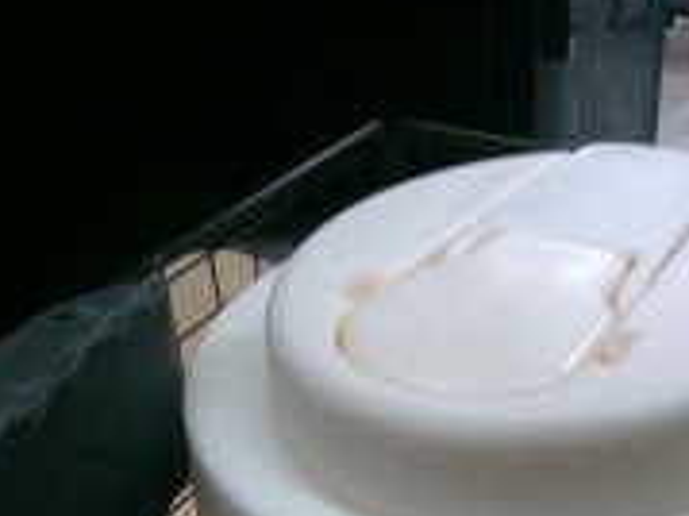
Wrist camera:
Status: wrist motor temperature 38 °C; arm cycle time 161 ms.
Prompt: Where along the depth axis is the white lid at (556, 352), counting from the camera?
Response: 7.0 cm.

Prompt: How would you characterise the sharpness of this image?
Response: The image is soft and somewhat blurred, with little fine detail.

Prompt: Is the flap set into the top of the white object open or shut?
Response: The flap appears to be shut, lying down within its recess.

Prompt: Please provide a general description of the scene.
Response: A rounded white object with a recessed section in its top fills much of the lower right of the view. Behind it is a dark wire-mesh structure resembling a basket, with a tan surface partly visible through the wires. A dark grey-green object stands at the lower left, and much of the background is nearly black.

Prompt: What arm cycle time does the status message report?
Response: The reported arm cycle time is 161 ms.

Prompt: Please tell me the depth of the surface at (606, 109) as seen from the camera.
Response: 161.1 cm.

